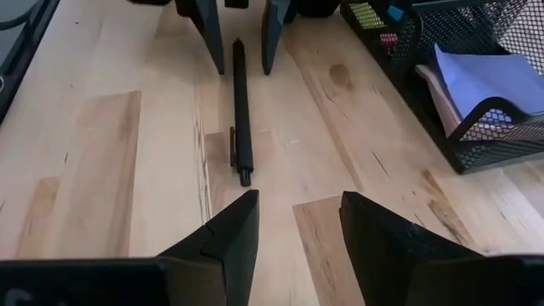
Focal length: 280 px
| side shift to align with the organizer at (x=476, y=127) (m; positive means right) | +0.107 |
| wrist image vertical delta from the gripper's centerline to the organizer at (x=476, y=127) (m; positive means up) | +0.013 |
